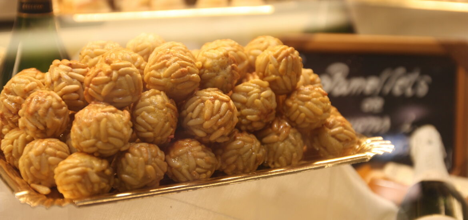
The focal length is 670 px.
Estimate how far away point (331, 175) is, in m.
0.446
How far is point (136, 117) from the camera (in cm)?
38.3
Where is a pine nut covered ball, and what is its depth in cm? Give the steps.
Pixel: (101, 129)
Endpoints: (71, 132), (131, 127)
Span in pixels = √((131 − 71)² + (132 − 127)²) = 60 px
Physical span ≈ 3.4 cm
Distance = focal length × physical span / span in pixels = 670 × 3.4 / 60 = 38.0 cm
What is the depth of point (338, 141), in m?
0.425
